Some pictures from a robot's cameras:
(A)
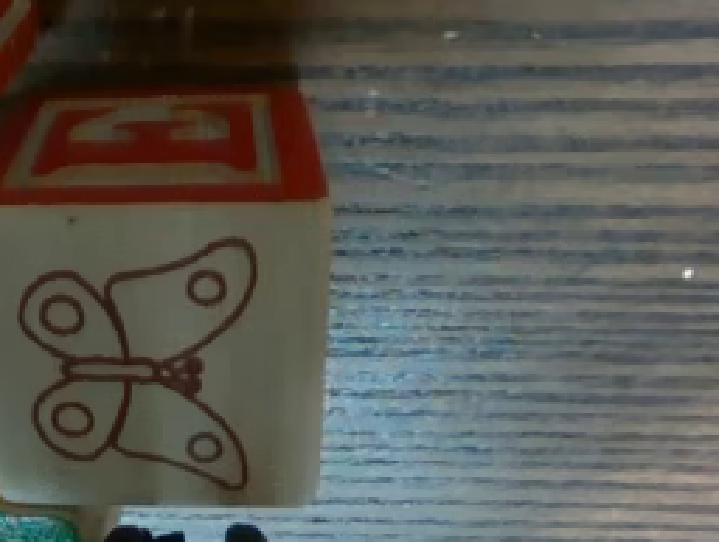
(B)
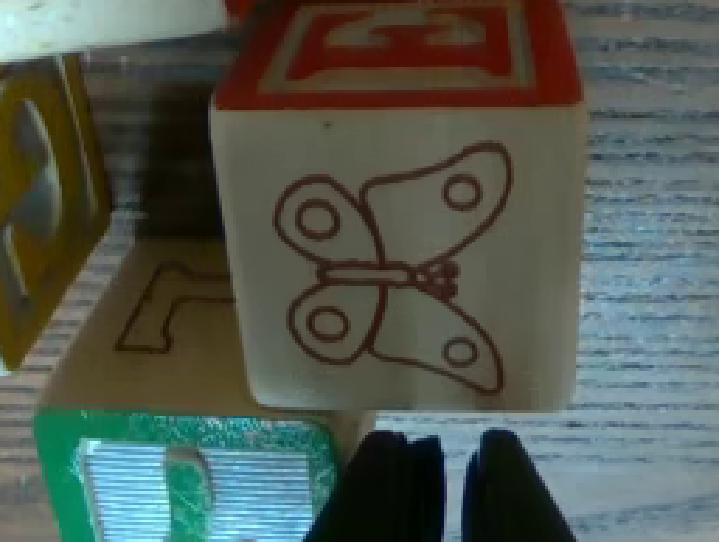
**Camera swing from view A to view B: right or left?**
left

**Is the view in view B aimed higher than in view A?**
no

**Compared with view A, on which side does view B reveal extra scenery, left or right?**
left

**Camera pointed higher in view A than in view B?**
yes

